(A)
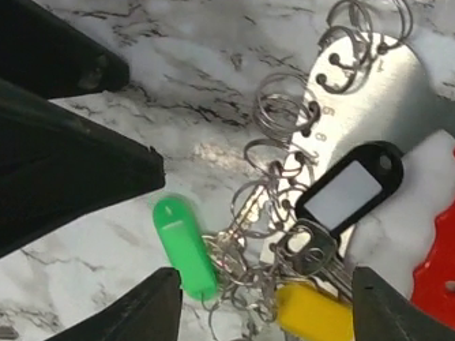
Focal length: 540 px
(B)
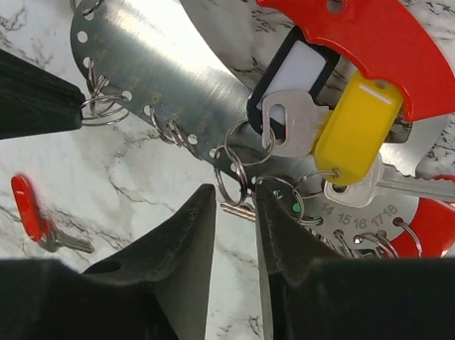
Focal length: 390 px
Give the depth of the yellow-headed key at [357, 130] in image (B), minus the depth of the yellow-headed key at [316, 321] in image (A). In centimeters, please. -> -7.2 centimetres
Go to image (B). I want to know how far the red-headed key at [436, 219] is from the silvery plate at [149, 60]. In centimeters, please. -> 12.7 centimetres
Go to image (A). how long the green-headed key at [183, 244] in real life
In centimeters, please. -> 4.9 centimetres
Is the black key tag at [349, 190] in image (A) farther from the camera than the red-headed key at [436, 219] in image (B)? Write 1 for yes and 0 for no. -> 1
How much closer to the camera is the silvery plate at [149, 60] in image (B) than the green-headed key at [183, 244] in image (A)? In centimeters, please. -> 9.1 centimetres
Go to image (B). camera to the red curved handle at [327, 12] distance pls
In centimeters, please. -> 13.4 centimetres
